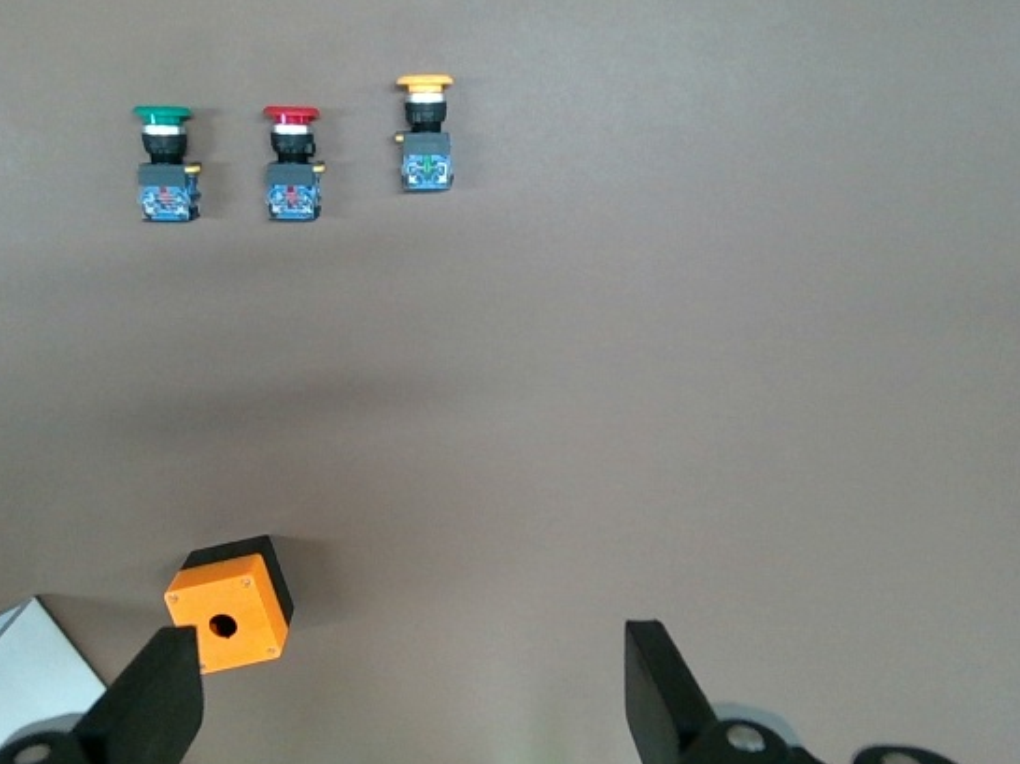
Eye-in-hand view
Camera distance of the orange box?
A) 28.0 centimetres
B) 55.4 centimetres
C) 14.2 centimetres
B
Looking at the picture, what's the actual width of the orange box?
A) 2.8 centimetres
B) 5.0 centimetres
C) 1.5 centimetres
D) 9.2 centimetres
D
